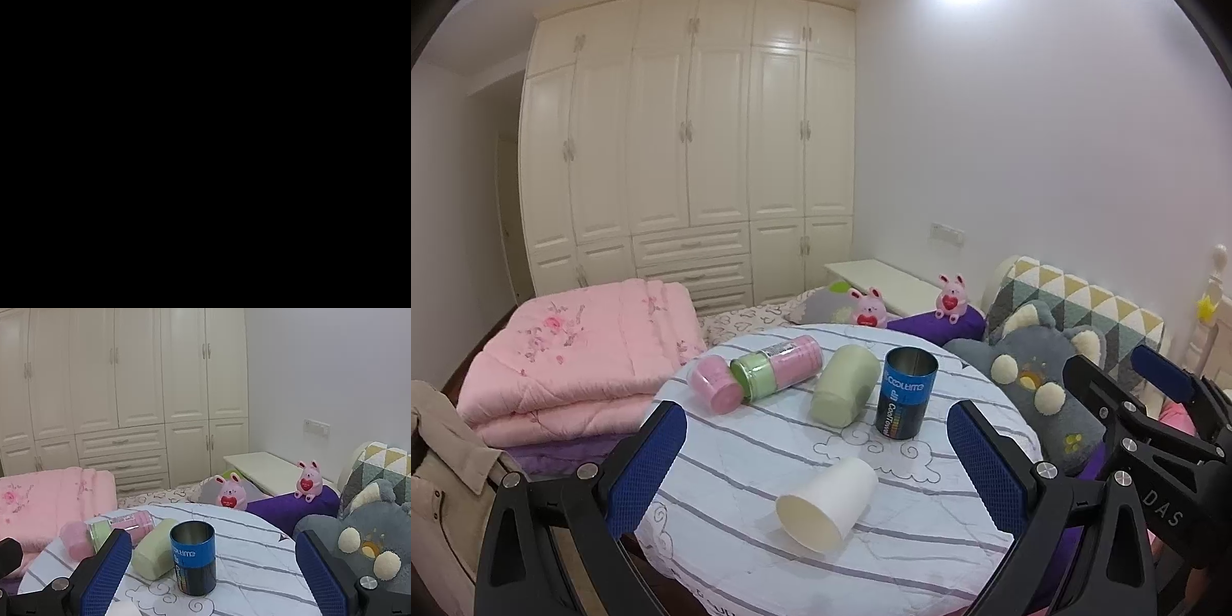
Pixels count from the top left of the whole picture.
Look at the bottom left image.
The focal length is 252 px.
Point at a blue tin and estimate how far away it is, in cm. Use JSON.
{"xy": [193, 563], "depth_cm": 33.3}
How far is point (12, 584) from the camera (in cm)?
72.1
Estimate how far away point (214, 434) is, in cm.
226.6
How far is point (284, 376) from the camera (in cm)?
166.7
